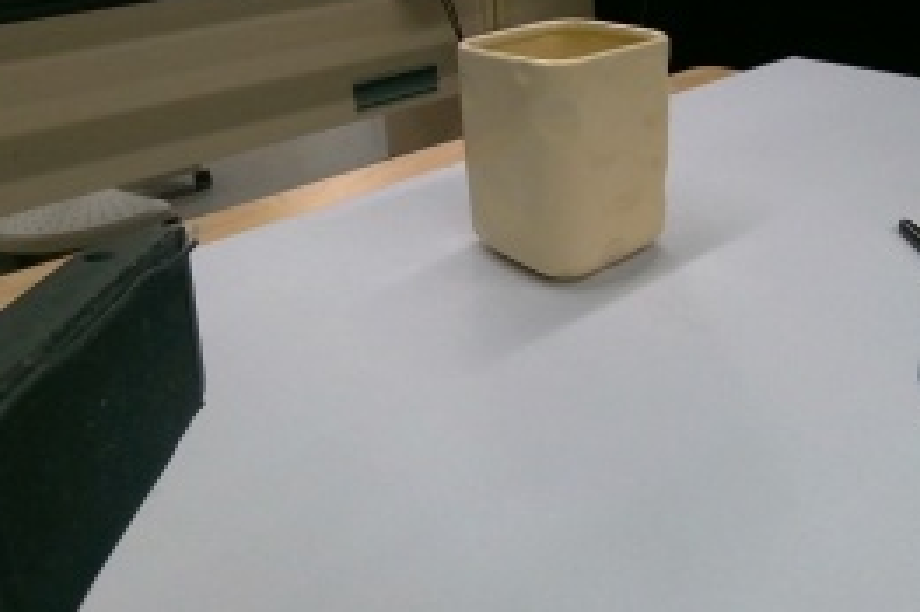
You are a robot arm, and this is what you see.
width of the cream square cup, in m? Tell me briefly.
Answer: 0.096 m or so.
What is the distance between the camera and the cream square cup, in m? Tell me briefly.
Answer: I'd say 0.319 m.
